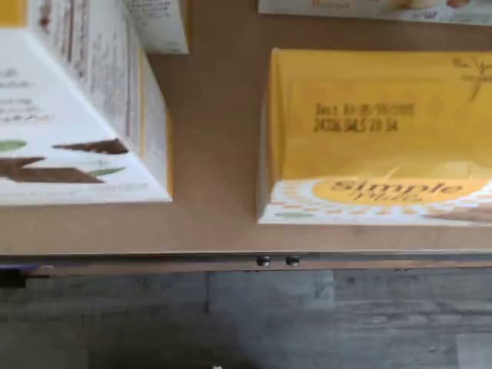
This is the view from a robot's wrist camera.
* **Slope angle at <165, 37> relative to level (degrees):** 87 degrees
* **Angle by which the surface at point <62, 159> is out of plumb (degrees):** 0 degrees
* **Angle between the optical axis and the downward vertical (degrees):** 12 degrees
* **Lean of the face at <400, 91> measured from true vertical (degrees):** 87 degrees
